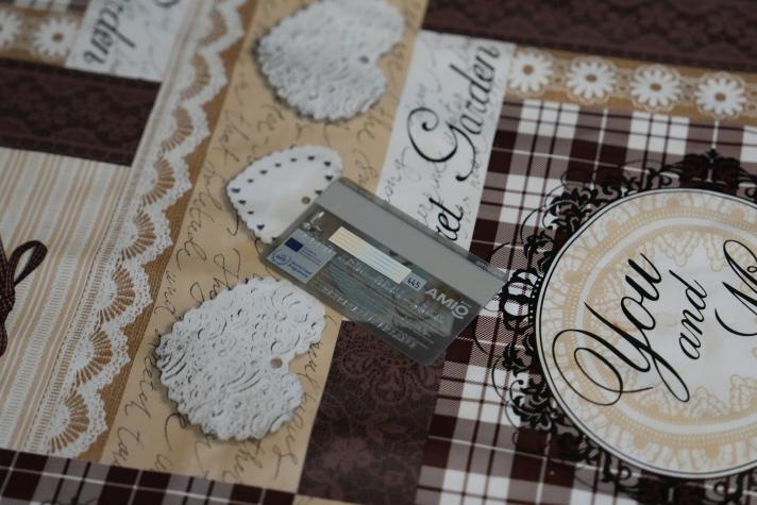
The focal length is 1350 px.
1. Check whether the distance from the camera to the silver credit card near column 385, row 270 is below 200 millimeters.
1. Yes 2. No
2. No
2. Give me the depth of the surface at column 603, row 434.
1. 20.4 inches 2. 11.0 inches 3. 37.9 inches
1. 20.4 inches
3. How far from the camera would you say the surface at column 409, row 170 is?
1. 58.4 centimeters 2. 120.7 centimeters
1. 58.4 centimeters
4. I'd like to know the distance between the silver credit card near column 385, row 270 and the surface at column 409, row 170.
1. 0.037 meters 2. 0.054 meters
2. 0.054 meters
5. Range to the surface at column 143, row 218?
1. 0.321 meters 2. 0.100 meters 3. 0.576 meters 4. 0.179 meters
3. 0.576 meters
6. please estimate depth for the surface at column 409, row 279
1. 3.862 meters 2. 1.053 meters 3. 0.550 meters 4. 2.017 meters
3. 0.550 meters
